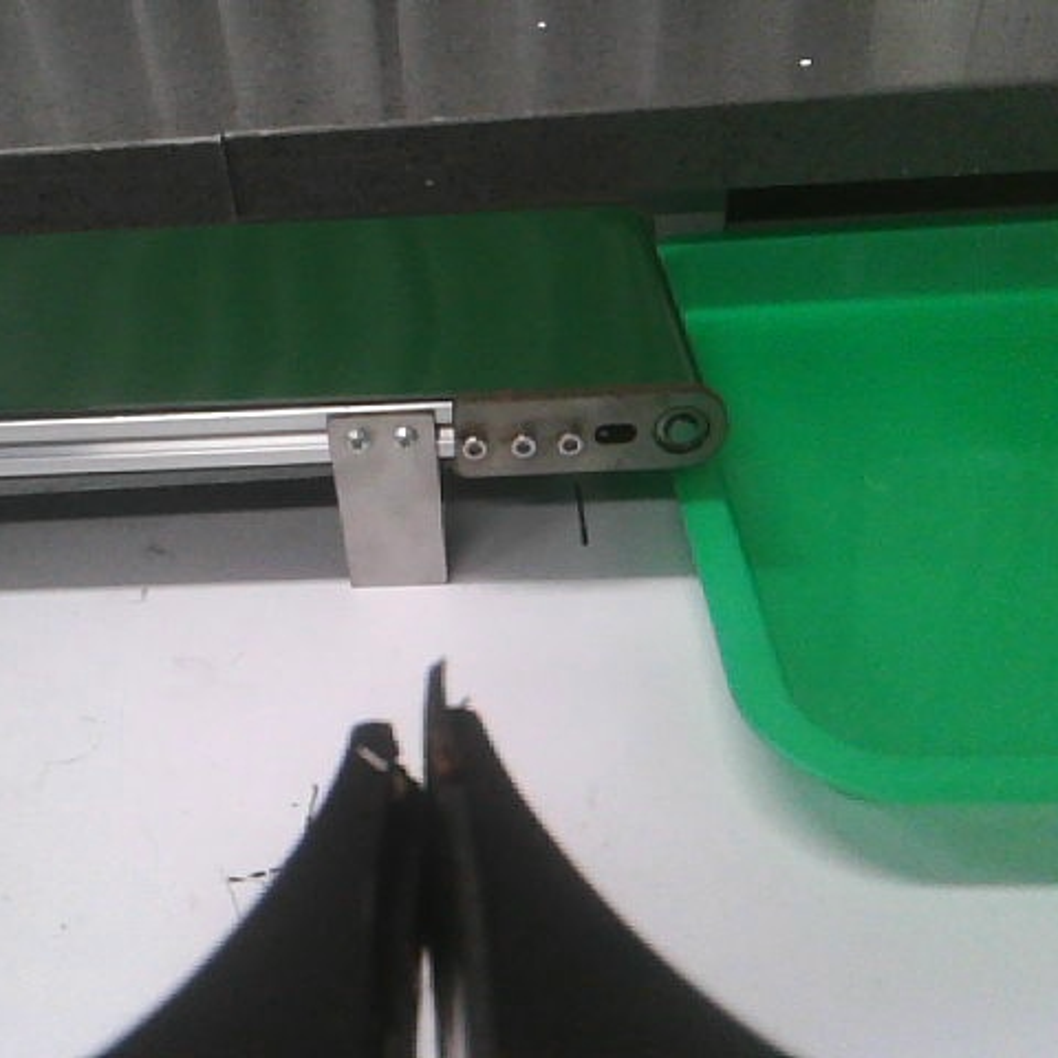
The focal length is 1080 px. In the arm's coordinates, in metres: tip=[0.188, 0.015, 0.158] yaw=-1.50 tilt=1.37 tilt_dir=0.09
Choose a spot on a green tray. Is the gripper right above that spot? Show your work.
Green tray: at (913, 508)
Going straight down, the gripper lands: below the picture
Gap right in the picture ~ 0.161 m
Gap up in the picture ~ 0.237 m
Picture right, in the arm's axes = (cos(yaw), sin(yaw)) = (cos(-1.50), sin(-1.50)) = (0.071, -0.997)
Picture up, in the arm's axes = (-sin(yaw), cos(yaw)) = (0.997, 0.071)
Move = gap right * picture right + gap up * picture up = 0.161 * (0.071, -0.997) + 0.237 * (0.997, 0.071) = (0.248, -0.144) m
Goal = tip + move = (0.188, 0.015) + (0.248, -0.144) = (0.436, -0.129) m
Distance to move = sqrt(0.248**2 + (-0.144)**2) = 0.287 m
Lined up (within 0.02 m)? 0.287 >= 0.02, so no
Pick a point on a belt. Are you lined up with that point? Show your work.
Belt: at (188, 309)
Going straight down, the gripper lands: below the picture
Gap right in the picture ~ -0.086 m
Gap up in the picture ~ 0.290 m
Picture right, in the arm's axes = (cos(yaw), sin(yaw)) = (cos(-1.50), sin(-1.50)) = (0.071, -0.997)
Picture up, in the arm's axes = (-sin(yaw), cos(yaw)) = (0.997, 0.071)
Move = gap right * picture right + gap up * picture up = -0.086 * (0.071, -0.997) + 0.290 * (0.997, 0.071) = (0.283, 0.106) m
Goal = tip + move = (0.188, 0.015) + (0.283, 0.106) = (0.471, 0.121) m
Distance to move = sqrt(0.283**2 + 0.106**2) = 0.302 m
Lined up (within 0.02 m)? 0.302 >= 0.02, so no
